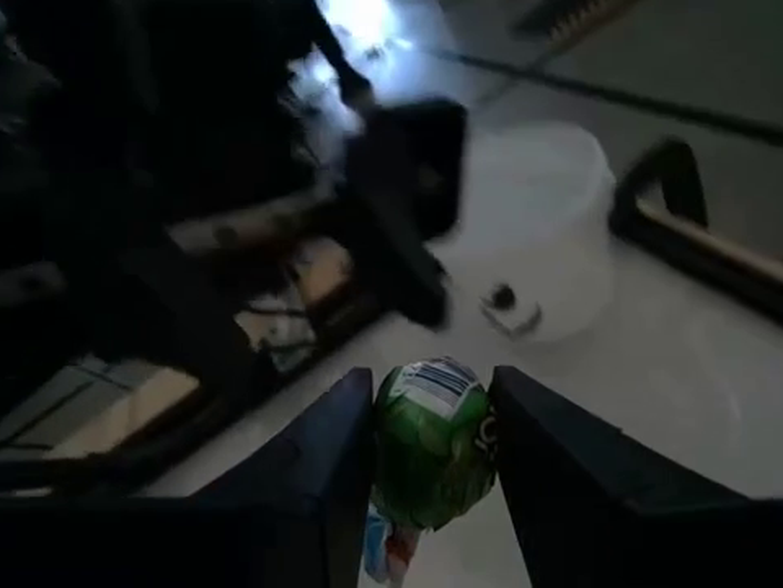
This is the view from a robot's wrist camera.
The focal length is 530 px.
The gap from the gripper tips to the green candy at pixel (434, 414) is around 1.5 cm.
